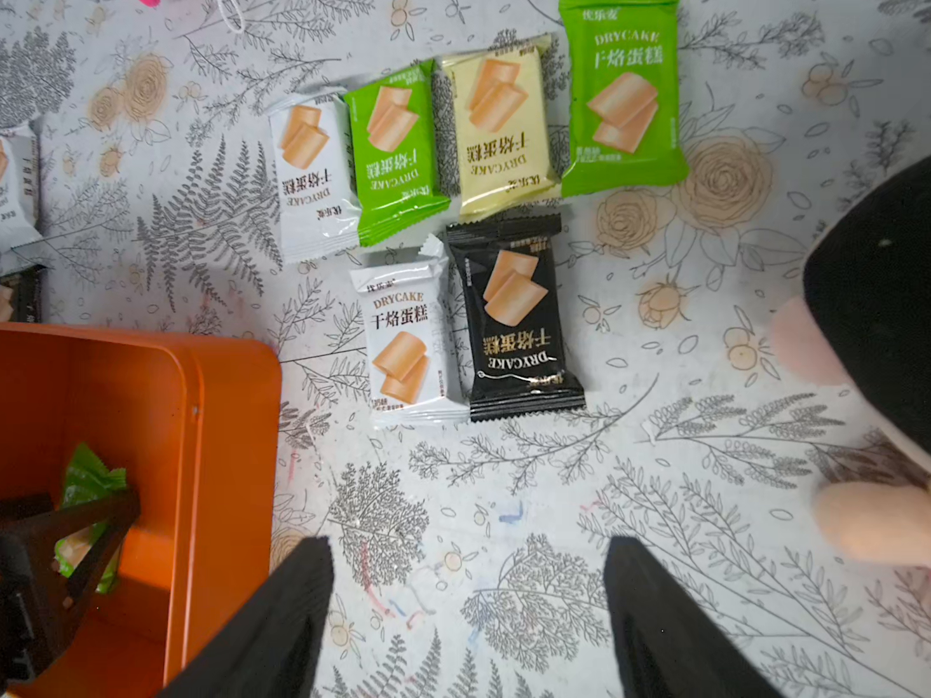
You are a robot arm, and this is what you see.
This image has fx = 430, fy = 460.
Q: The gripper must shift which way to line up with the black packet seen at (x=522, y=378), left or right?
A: right
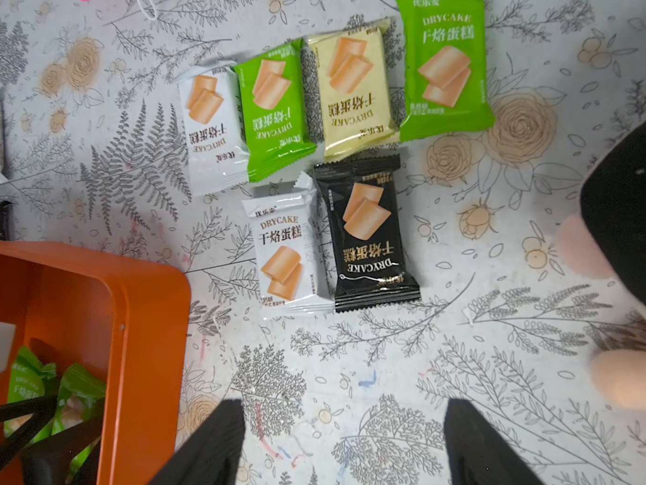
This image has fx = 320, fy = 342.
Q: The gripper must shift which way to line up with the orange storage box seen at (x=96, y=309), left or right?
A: left
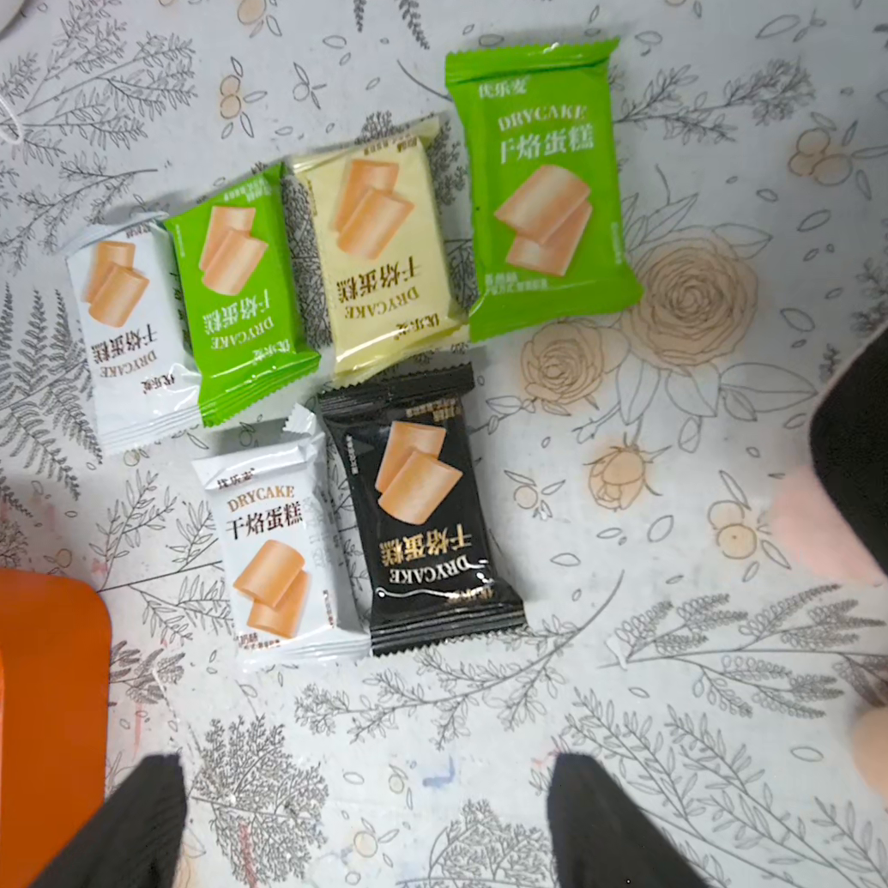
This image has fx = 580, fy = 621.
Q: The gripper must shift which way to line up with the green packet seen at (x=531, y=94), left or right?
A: right
